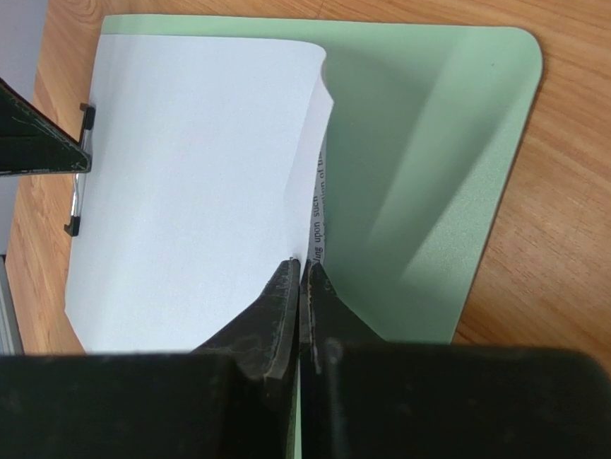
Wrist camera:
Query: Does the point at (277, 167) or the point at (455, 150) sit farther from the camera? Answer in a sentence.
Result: That's the point at (277, 167).
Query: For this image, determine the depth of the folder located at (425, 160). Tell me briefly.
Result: Somewhere near 127 millimetres.
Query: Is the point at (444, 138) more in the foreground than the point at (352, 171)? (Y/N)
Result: Y
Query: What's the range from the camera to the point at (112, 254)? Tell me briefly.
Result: About 292 millimetres.
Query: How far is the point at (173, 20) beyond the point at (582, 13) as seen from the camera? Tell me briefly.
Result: About 142 millimetres further away.
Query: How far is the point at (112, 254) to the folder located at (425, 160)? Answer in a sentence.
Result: That's roughly 231 millimetres.
